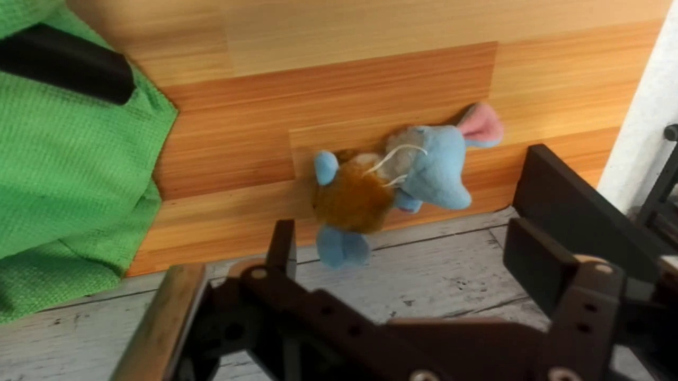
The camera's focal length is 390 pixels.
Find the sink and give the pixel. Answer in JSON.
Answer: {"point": null}
Where in the image do you see a blue toy, and how far from the camera (in centimeters)? Answer in JSON.
Answer: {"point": [366, 193], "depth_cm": 19}
